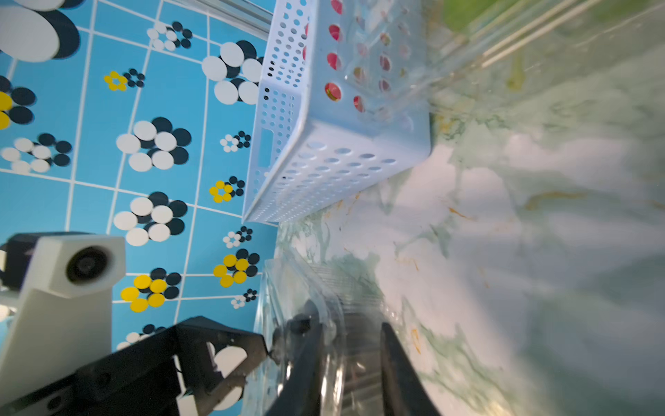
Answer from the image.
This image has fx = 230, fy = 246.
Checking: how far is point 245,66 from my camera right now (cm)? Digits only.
51
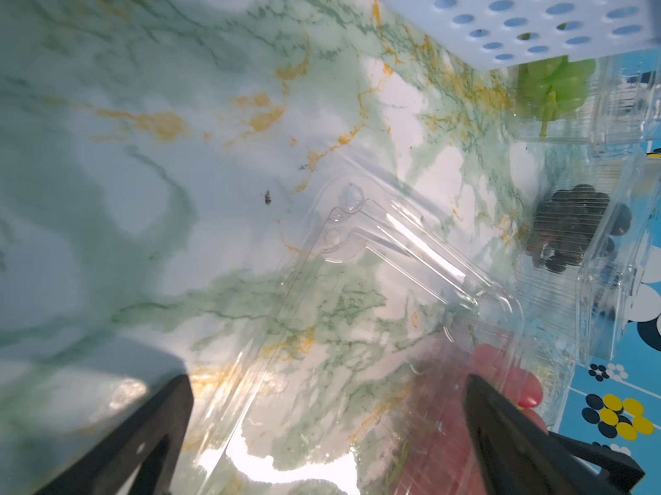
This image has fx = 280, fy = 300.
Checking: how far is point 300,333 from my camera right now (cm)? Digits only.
13
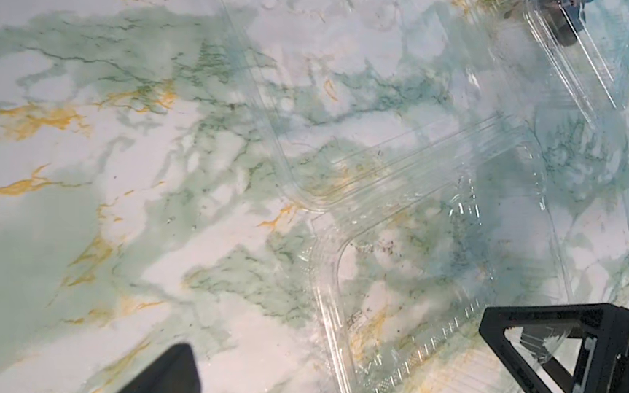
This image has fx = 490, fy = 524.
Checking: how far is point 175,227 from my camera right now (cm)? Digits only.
24
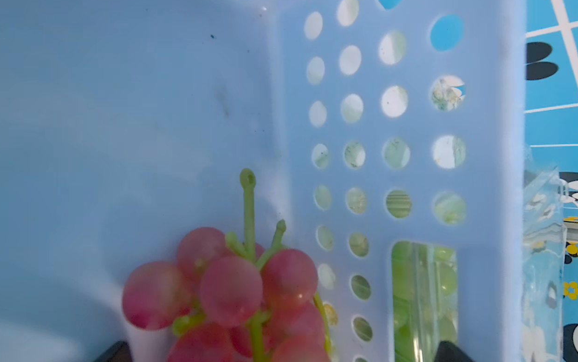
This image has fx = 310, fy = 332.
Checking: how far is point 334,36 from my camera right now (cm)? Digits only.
11
